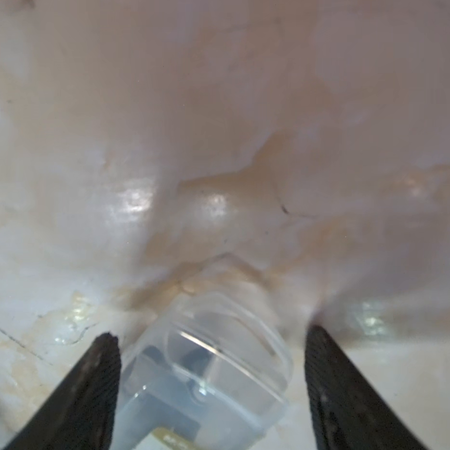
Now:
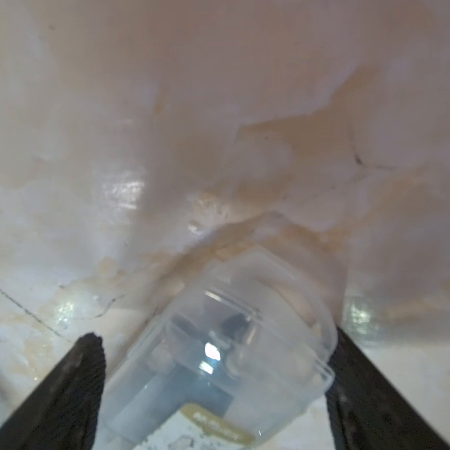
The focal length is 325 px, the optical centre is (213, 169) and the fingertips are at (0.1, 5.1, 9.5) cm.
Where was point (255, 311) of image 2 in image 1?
[215, 344]
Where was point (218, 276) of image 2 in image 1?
[183, 311]
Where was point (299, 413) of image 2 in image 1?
[260, 437]
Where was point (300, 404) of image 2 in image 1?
[260, 430]
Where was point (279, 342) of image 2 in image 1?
[238, 373]
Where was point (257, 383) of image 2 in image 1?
[220, 410]
